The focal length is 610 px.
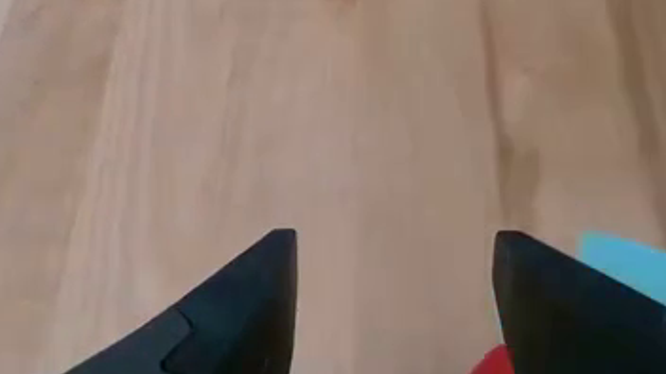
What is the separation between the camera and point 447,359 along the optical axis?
0.582ft

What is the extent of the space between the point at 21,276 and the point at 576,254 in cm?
17.4

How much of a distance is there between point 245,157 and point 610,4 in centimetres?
14.9

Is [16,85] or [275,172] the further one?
[16,85]

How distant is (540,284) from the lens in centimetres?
8.6

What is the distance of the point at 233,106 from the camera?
0.717 feet

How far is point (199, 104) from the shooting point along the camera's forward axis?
0.721 ft

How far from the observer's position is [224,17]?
0.24m

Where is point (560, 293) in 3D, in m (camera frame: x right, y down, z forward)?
(0.030, 0.014, 0.080)

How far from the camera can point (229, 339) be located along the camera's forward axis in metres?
0.07

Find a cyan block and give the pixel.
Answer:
(648,280)

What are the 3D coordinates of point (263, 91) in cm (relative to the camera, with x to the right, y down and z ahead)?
(-2.5, -3.5, 22.1)

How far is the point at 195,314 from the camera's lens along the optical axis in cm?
7.5

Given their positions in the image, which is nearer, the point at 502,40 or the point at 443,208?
the point at 443,208

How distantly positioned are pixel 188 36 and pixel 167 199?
68 mm

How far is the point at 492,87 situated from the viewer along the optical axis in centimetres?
21.6

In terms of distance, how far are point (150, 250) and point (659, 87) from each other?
18.2 centimetres

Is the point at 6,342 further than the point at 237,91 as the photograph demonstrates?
No
